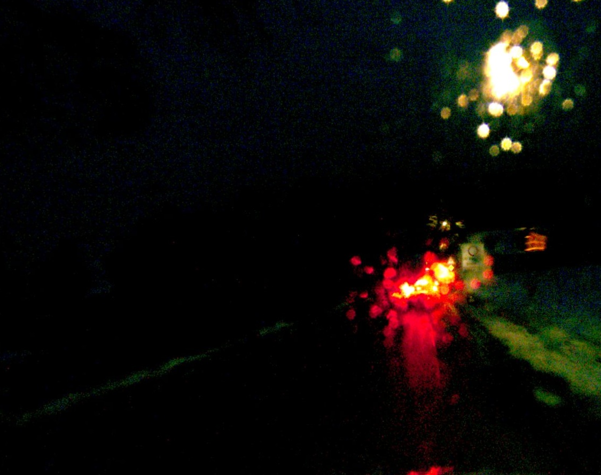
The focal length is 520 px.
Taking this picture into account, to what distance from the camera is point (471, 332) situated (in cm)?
2721

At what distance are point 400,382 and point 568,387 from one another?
244cm

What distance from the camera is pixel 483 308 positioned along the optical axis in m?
22.2

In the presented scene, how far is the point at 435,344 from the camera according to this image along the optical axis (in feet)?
38.3

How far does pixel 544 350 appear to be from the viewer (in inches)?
373

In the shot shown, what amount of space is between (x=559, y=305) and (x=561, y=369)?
17849 millimetres

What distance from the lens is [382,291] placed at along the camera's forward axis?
2550 centimetres

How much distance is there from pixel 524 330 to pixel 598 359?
17.0ft

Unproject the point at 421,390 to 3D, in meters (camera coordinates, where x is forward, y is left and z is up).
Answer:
(6.91, -1.68, -2.10)

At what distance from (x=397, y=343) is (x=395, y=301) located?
13819 millimetres

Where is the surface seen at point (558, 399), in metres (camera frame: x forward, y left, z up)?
(5.90, -3.23, -2.01)

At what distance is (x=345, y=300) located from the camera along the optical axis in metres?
45.5

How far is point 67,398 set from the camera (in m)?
10.0

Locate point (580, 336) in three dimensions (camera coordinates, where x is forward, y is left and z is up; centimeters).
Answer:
(1213, -723, -252)

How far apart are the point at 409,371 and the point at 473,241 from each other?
67.8 ft

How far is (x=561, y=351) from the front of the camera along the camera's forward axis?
8.91 metres

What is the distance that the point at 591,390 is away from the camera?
6.00 meters
